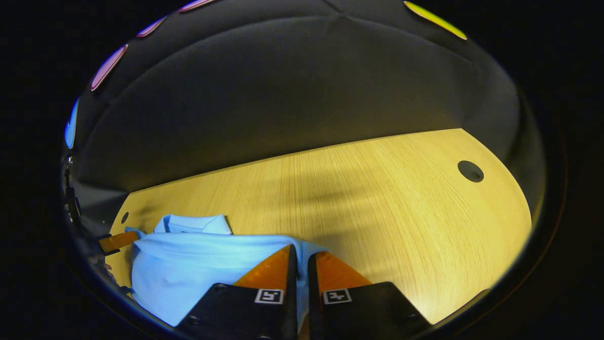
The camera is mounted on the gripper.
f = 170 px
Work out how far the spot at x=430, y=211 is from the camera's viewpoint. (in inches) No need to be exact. approx. 6 in
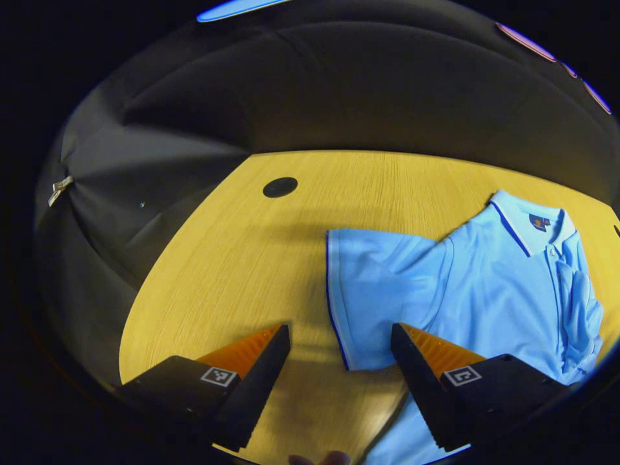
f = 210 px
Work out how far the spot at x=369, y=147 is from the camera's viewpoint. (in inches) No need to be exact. approx. 12 in
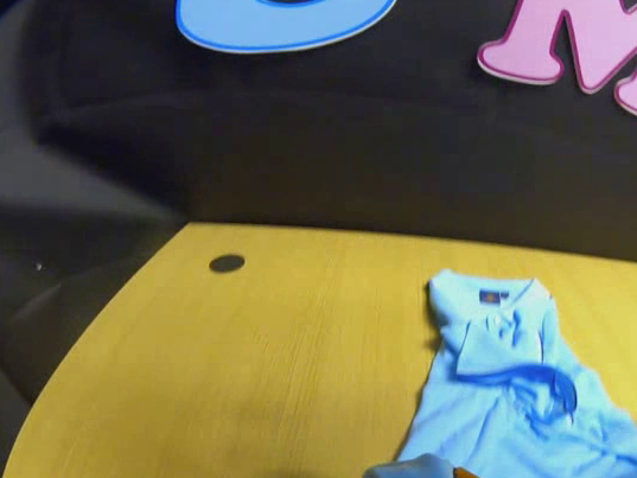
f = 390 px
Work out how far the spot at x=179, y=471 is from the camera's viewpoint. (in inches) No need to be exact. approx. 10 in
